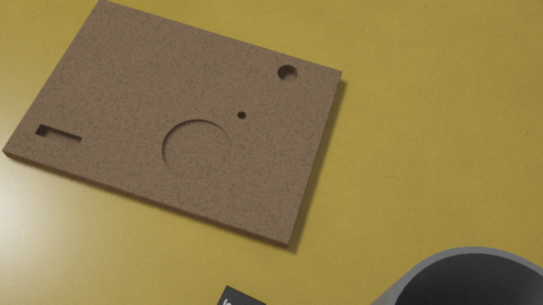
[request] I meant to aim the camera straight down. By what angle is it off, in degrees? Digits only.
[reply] 28
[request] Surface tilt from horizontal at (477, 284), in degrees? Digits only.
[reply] 90
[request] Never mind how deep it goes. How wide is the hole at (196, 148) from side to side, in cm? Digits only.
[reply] 5
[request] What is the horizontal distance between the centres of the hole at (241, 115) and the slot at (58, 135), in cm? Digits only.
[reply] 13
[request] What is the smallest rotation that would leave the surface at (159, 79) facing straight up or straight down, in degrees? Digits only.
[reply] 0
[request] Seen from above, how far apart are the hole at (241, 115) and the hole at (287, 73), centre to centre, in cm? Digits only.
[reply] 5
